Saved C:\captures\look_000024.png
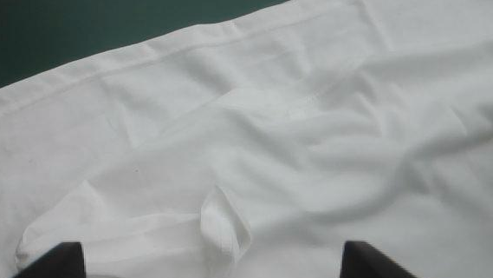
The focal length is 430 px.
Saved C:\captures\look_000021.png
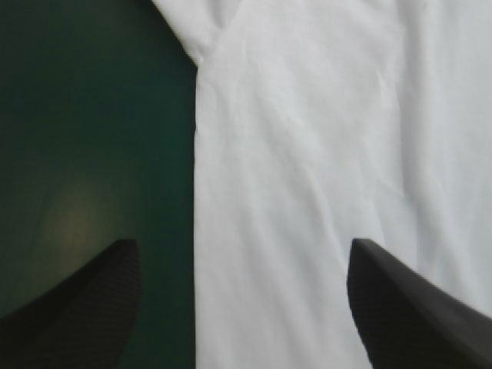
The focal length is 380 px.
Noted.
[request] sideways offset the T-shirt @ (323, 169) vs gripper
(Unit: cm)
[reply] Right: 4.9cm
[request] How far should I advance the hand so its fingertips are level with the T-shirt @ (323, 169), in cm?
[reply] 11.8cm
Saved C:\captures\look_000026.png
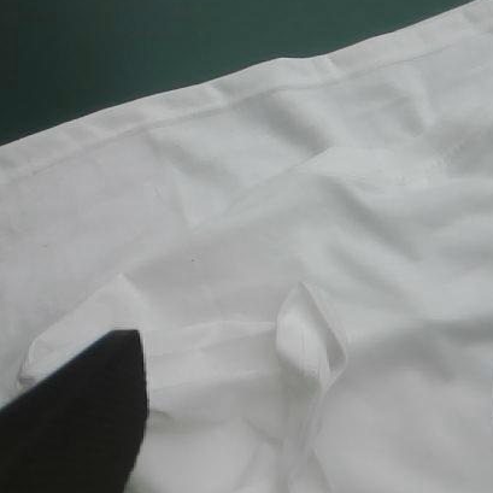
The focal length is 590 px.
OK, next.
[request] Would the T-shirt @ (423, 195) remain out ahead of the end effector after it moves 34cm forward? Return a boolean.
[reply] False
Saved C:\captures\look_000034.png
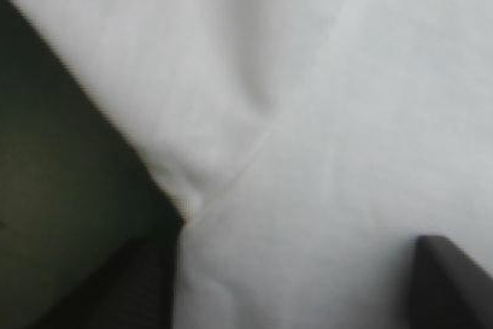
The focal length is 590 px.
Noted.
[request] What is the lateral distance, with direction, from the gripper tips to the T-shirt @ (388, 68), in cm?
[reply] Right: 1.9cm
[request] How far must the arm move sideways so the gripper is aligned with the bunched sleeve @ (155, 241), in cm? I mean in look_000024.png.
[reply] Left: 4.3cm
